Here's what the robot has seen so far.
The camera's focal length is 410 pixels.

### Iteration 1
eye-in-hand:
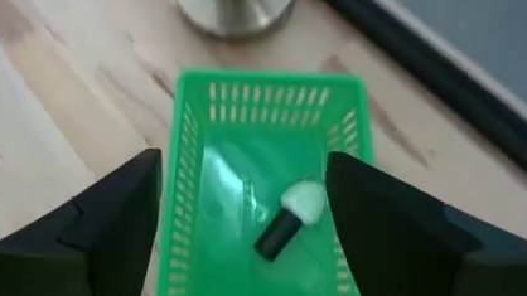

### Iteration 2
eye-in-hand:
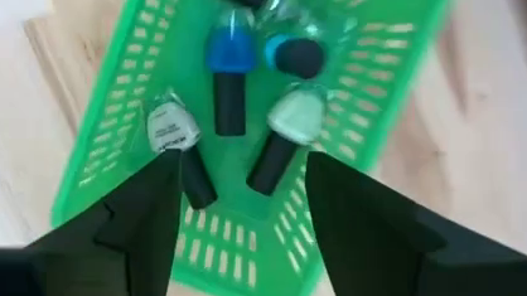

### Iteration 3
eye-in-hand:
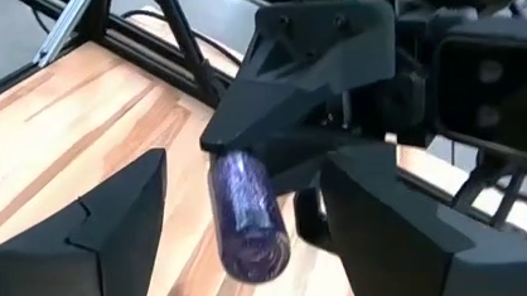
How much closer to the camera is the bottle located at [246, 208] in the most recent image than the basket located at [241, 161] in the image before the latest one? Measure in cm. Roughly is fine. 12cm
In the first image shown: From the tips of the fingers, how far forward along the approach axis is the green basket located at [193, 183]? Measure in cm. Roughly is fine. Approx. 13cm
